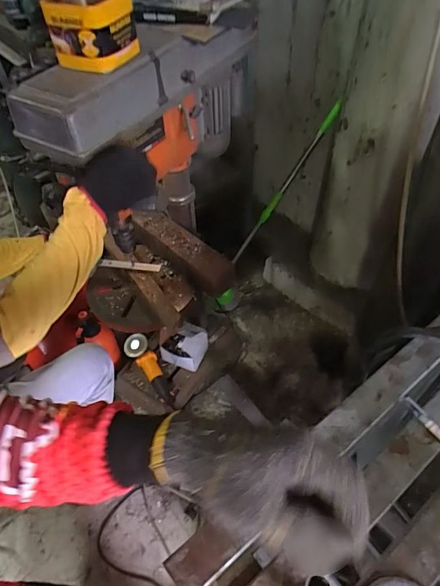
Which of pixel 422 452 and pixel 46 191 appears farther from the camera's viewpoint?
pixel 46 191

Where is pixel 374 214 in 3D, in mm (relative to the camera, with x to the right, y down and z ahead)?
(501, -251, 1295)

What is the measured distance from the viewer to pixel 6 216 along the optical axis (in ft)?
6.416

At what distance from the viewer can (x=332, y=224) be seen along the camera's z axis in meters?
1.426

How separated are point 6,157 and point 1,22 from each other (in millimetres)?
555

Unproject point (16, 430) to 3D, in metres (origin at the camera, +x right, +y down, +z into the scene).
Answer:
(-0.164, 0.111, 0.294)

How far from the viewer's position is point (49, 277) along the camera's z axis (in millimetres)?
571

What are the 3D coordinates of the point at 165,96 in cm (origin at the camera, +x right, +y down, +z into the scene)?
(-10.1, -35.8, 74.2)

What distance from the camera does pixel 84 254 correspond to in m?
0.618

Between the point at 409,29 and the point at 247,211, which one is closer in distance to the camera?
the point at 409,29

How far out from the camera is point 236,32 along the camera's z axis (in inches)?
31.26

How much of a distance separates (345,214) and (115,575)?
1352 millimetres

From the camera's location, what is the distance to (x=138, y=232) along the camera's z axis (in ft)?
3.503

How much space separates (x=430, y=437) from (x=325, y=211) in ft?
3.597

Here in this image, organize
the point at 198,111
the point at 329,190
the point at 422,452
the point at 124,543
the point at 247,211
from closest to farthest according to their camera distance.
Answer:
the point at 422,452
the point at 198,111
the point at 124,543
the point at 329,190
the point at 247,211

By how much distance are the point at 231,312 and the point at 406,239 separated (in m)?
0.824

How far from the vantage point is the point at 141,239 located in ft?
3.549

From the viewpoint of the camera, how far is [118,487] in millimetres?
296

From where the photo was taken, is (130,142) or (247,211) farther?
(247,211)

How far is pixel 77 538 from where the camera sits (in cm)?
108.6

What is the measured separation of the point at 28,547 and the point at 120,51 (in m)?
1.284

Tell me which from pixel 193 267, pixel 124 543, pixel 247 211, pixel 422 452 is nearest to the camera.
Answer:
pixel 422 452

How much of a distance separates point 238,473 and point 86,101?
1.966ft
